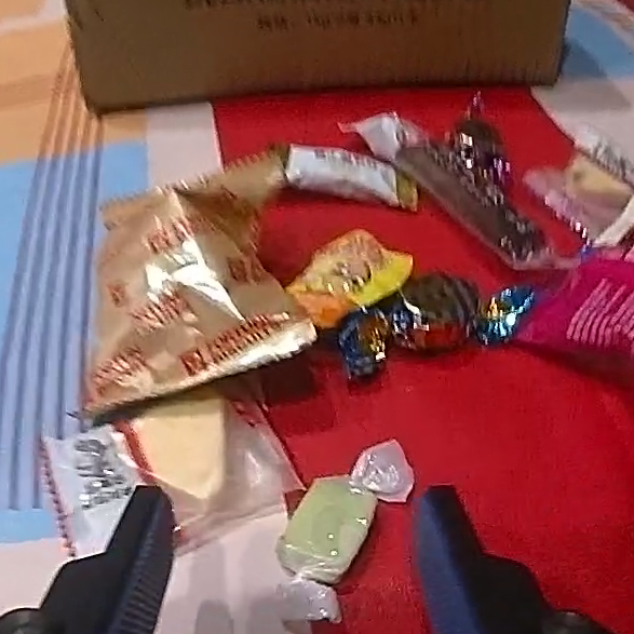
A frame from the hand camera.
Looking at the picture, what's the actual width of the pale green candy at pixel (x=327, y=527) (centimeters)?
Answer: 1.7cm
Work out how far the pink snack packet at pixel (x=626, y=313) is from the camera's viewpoint.
1) 25.4cm
2) 16.9cm
Answer: 2
